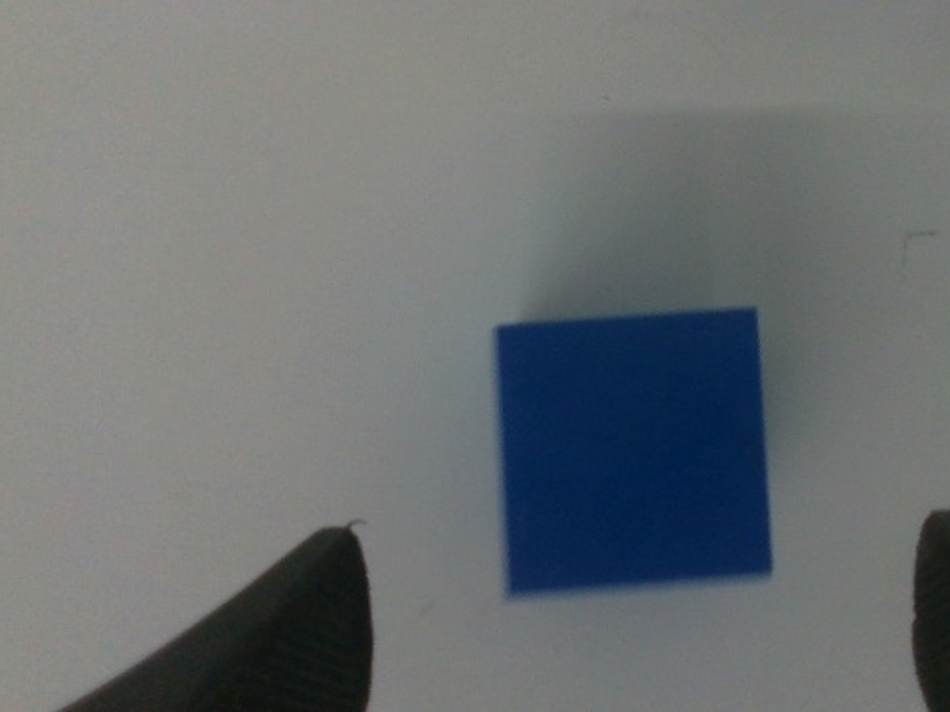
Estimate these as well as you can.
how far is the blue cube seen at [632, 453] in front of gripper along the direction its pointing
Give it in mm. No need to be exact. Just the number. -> 51
